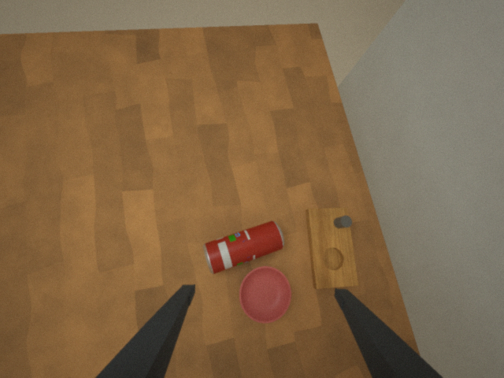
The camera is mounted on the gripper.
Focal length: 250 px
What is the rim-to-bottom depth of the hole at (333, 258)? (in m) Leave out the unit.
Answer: 0.012
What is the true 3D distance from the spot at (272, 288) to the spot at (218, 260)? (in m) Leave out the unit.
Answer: 0.121
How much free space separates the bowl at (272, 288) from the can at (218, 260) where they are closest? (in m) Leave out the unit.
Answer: 0.016
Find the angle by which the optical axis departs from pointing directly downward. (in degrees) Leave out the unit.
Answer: 16
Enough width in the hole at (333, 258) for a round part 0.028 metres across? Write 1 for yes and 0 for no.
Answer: 1
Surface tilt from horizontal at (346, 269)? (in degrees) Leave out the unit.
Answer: 1
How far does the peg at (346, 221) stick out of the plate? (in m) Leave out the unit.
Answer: 0.028
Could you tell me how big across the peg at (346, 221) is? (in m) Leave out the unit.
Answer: 0.022
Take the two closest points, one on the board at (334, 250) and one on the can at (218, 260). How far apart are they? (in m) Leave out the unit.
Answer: 0.060
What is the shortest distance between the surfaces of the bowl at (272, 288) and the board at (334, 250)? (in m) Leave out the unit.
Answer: 0.050
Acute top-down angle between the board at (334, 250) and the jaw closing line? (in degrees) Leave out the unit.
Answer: 85
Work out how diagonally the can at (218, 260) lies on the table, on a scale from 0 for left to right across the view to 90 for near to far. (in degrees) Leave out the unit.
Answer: 19
